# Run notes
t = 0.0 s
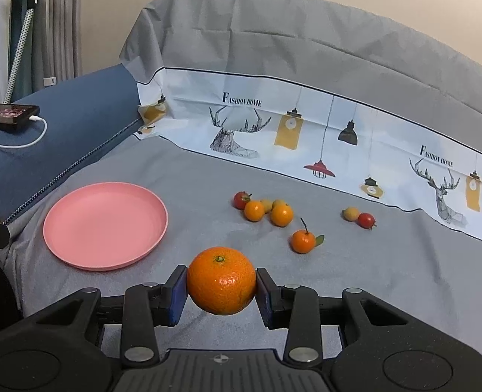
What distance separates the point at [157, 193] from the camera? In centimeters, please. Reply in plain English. 50.3 cm from the camera.
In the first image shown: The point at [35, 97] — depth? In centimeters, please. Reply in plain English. About 43.6 cm.
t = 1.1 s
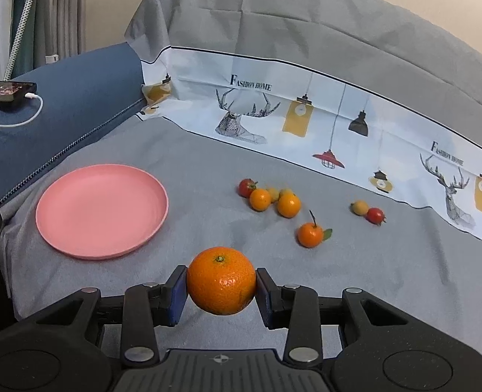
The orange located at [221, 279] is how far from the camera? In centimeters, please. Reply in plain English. Roughly 12.1 cm from the viewpoint.
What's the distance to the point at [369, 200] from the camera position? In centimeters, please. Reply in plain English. Roughly 53.8 cm from the viewpoint.
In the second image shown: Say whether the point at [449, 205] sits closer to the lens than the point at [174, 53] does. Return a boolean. true
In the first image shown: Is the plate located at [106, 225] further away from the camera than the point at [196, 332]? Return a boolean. true
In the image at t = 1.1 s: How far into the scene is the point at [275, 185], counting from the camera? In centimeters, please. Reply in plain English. Approximately 52.0 cm.
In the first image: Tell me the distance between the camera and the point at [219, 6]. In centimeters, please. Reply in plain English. Depth: 65.2 cm.
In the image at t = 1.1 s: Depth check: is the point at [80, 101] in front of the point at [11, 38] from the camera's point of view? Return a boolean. true
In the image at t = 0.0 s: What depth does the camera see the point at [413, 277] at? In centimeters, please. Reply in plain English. It's about 40.5 cm away.
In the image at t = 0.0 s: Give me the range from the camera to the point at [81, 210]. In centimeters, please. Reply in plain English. Around 41.2 cm.
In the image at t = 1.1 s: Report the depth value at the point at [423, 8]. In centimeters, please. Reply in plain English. Maybe 59.1 cm.
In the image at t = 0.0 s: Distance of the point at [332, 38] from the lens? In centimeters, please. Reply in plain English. Estimated at 63.7 cm.
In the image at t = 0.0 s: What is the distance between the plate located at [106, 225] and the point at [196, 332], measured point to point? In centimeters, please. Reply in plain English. Around 22.5 cm.
